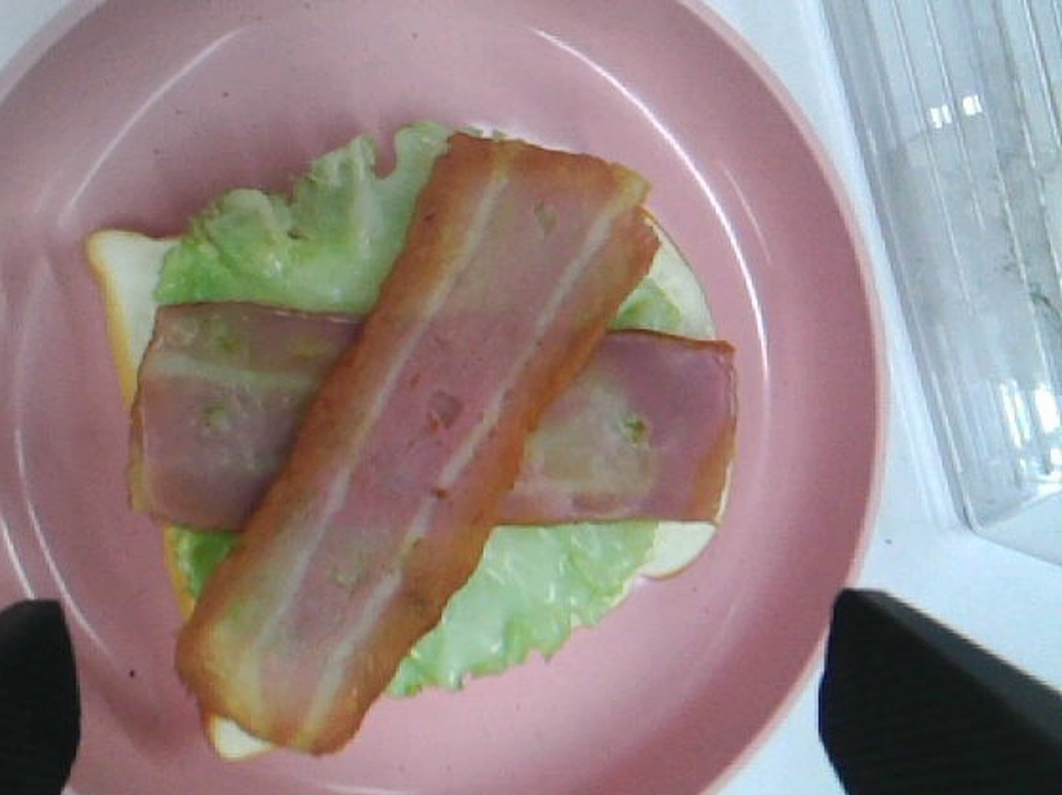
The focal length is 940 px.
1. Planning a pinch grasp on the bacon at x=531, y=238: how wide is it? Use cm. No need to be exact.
I'd estimate 4 centimetres.
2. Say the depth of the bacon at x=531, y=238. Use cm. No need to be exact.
I'd say 19 centimetres.
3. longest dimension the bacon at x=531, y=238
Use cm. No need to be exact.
Roughly 13 centimetres.
